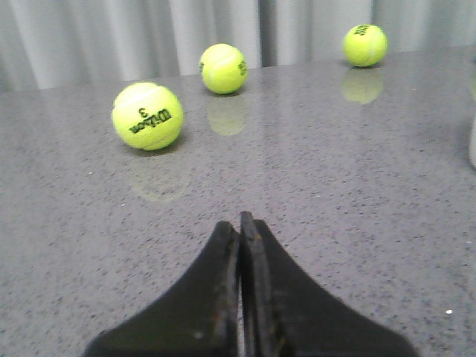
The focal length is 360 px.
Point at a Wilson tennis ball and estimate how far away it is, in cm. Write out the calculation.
Pixel: (364, 44)
Edge pixels: (365, 24), (365, 66)
Span in the image = 66 - 24 = 42 px
Real span ≈ 6.5 cm
Depth = focal length · real span / span in the image = 360 · 6.5 / 42 = 55.7 cm
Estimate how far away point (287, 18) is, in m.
0.63
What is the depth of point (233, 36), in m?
0.63
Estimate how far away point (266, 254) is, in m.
0.09
